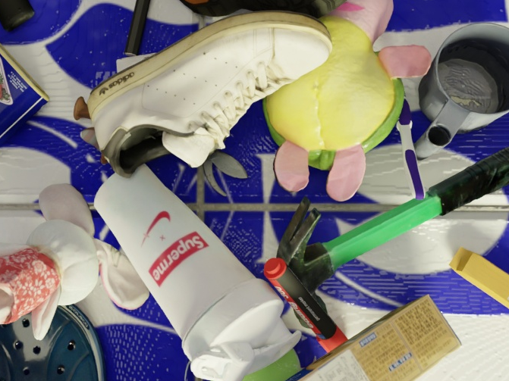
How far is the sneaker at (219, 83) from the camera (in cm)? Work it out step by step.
Edges: (98, 150), (325, 26)
Physical size across the view ≈ 23.4 cm
Size in the image = √((325 - 98)² + (150 - 26)²) = 259 px
Focal length ≈ 700 px
Depth = focal length × physical size / size in the image = 700 × 23.4 / 259 = 63.2 cm
